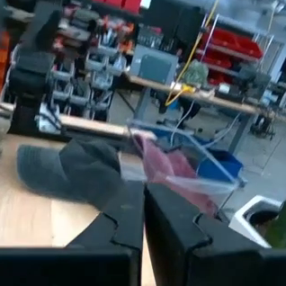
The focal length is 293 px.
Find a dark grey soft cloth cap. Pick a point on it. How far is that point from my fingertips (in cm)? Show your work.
Where the fingertips would meet: at (144, 189), depth: about 10.9 cm
Dark grey soft cloth cap: at (78, 166), depth: about 48.2 cm
Forward = object depth - fingertip depth = 48.2 - 10.9 = 37.3 cm
Right of the fingertips: about -7.1 cm
Down from the fingertips: about 2.6 cm
Total distance = sqrt(forward^2 + right^2 + down^2) = sqrt(37.3^2 + (-7.1)^2 + 2.6^2) = 38.1 cm
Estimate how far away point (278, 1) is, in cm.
441.1
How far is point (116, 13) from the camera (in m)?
2.114
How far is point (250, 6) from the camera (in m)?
4.485
